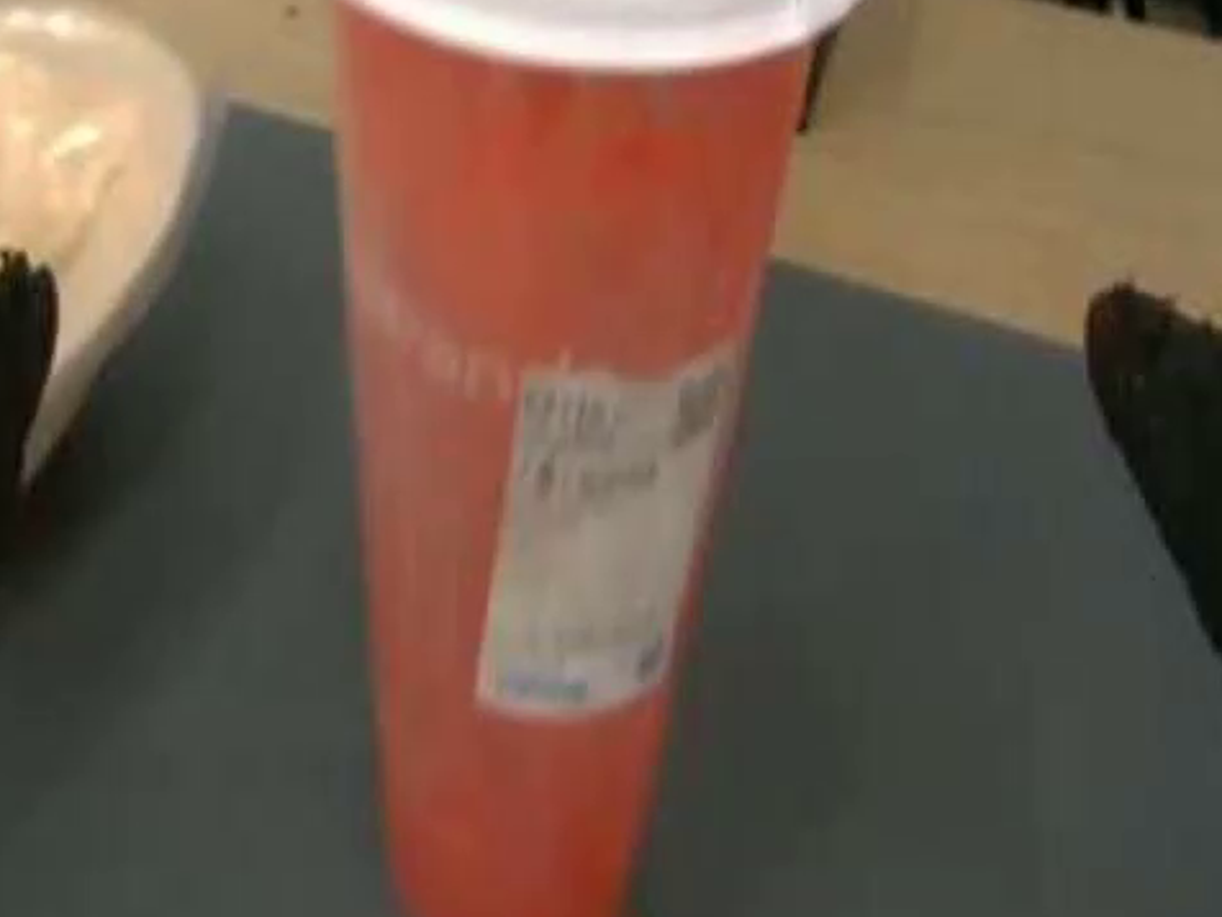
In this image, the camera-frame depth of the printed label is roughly 7.6 inches.
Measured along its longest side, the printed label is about 2.3 inches.
